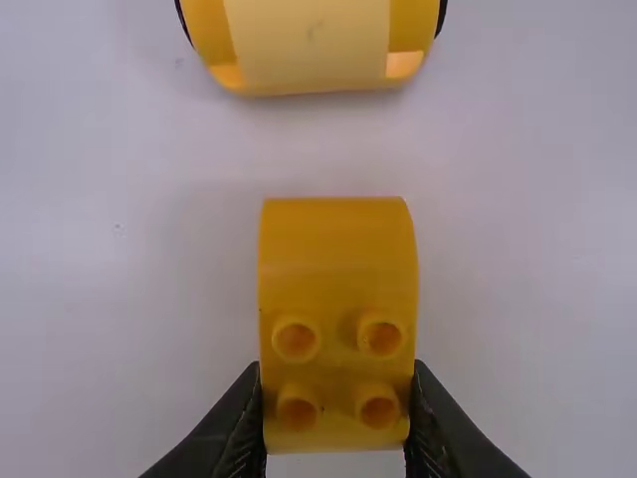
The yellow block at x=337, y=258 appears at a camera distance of 2.9 inches.
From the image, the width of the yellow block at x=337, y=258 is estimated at 1.2 inches.
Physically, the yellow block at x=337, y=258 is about 2.1 inches in length.
